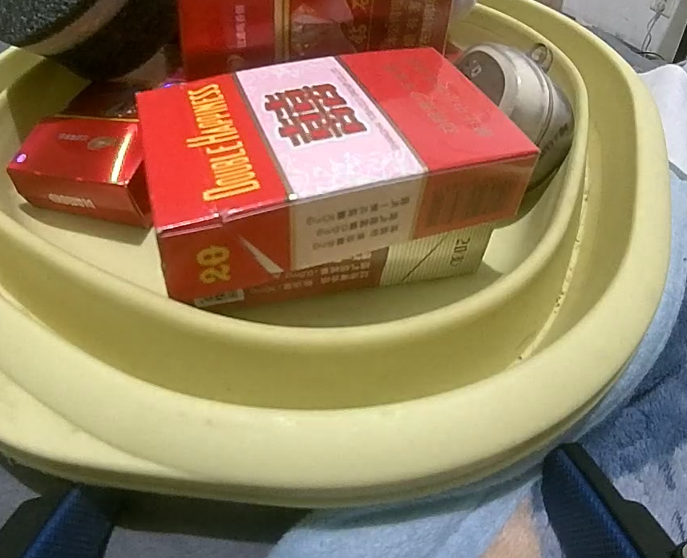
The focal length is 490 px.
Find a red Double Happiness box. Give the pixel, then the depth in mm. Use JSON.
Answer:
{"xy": [329, 164], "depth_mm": 93}

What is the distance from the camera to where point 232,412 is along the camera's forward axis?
0.065 meters

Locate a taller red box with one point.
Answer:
(312, 4)

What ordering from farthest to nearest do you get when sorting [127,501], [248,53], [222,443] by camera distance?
[248,53] → [127,501] → [222,443]

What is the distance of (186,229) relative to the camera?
83 millimetres

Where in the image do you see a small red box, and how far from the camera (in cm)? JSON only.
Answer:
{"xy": [73, 174], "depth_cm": 11.7}

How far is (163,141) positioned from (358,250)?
0.047 m

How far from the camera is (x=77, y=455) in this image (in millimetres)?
64

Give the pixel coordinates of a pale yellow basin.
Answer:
(257, 398)

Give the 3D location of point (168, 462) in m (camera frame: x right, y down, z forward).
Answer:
(-0.025, 0.026, 0.063)

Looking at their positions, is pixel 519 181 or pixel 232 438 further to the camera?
pixel 519 181

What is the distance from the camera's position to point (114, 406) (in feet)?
0.214

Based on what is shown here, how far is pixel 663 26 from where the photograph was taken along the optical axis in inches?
54.34

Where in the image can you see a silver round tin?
(528, 100)

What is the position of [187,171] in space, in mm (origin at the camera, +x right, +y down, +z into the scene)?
(-30, -21, 90)

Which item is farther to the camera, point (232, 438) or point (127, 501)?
point (127, 501)

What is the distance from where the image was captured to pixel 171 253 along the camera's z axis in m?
0.086

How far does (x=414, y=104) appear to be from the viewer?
0.351 ft

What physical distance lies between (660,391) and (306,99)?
0.120 m

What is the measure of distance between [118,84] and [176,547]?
0.134 meters

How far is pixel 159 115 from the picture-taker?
101mm

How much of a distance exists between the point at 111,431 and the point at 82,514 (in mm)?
33
